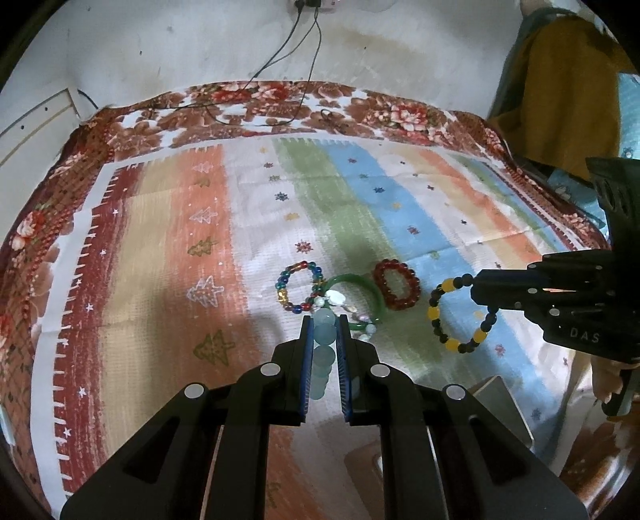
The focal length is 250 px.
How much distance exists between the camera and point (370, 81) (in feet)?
2.731

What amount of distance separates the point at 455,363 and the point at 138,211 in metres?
0.501

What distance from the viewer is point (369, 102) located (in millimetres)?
776

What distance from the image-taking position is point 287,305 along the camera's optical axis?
26.1cm

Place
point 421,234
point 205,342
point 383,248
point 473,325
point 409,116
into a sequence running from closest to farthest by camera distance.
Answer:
1. point 205,342
2. point 473,325
3. point 383,248
4. point 421,234
5. point 409,116

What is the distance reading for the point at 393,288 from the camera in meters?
0.302

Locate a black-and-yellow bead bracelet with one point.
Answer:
(459, 312)

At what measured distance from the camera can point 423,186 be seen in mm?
505

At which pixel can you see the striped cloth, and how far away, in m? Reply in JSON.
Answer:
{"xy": [168, 223], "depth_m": 0.304}

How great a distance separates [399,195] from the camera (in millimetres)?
453

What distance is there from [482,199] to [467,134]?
0.632m

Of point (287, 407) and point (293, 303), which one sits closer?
point (287, 407)

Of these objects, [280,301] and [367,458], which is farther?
[280,301]

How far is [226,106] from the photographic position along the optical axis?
613mm

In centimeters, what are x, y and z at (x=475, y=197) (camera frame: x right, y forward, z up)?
(40.1, 54.4, 17.7)

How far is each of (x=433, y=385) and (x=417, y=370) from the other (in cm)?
2.6

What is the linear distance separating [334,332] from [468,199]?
22.45 inches

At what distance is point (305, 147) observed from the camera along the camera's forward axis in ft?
1.704

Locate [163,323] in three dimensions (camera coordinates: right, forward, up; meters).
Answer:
(-0.169, 0.214, -0.062)
